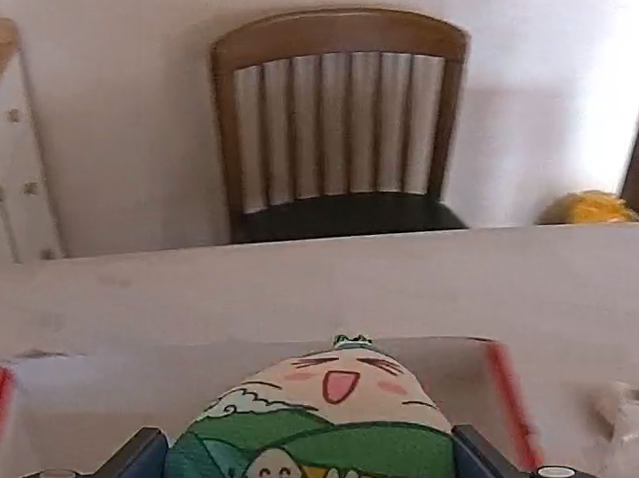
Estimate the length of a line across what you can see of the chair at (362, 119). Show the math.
True size ≈ 43.1 cm
Edges: (218, 130), (457, 113)
Apparent size = √((457 − 218)² + (130 − 113)²) = 240 px
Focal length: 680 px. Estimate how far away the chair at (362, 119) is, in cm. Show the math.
Depth = focal length × true size / apparent size = 680 × 43.1 / 240 = 122.1 cm
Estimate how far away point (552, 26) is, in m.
1.228
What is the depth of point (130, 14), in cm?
107.2
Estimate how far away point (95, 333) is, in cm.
53.2
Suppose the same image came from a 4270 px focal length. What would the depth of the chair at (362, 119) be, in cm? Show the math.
Depth = focal length × true size / apparent size = 4270 × 43.1 / 240 = 766.8 cm
